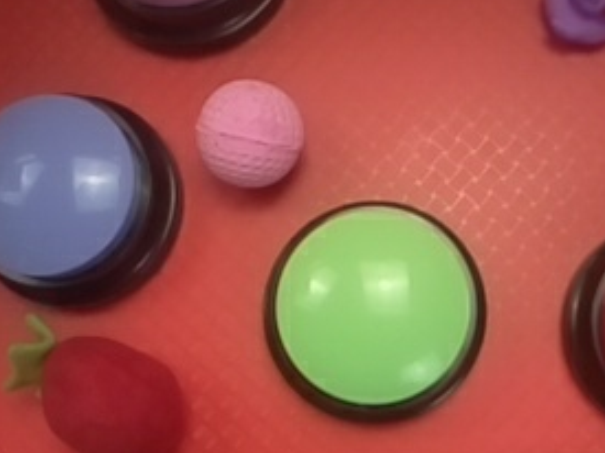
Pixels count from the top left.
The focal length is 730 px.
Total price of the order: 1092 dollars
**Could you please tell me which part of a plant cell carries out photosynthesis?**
Photosynthesis takes place in the chloroplasts.

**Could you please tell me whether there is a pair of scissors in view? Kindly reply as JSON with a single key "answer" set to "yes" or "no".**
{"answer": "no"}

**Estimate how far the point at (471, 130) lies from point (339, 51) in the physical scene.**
About 6.6 cm

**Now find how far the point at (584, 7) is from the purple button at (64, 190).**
About 21.9 cm

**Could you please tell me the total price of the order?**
The total price of the order is 1092 dollars.

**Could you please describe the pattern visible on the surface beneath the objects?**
The surface has a woven-looking crisscross pattern that shows up where the light catches it.

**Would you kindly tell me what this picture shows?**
It shows several round, domed buttons with black bases, including a green one and a blue one, along with a pink ball, a red toy with a green top and a purple object on a red surface.

